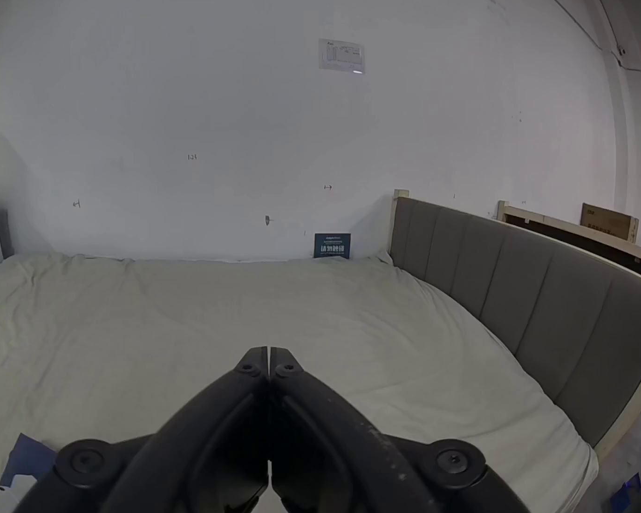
Between point 457,192 and point 196,73, the nearer to the camera turns out to be point 196,73.
Along the camera's viewing axis, point 328,159 is 45 inches out.
Point 311,110 appears at a camera distance of 42 inches.
Seen from the camera, point 166,249 lies at a depth of 43 inches.
